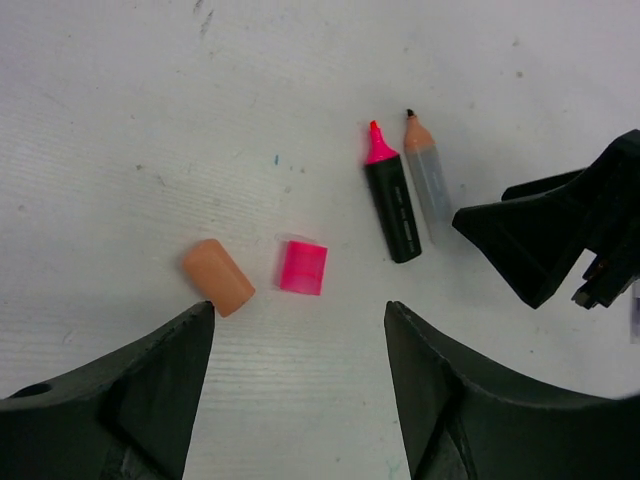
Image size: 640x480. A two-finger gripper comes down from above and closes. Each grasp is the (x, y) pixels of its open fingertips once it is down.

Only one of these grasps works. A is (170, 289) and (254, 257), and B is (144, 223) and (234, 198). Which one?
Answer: A

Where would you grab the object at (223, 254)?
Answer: [[181, 301], [247, 251]]

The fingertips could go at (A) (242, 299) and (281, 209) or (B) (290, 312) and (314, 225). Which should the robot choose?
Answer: B

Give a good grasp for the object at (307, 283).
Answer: [[266, 260], [333, 274]]

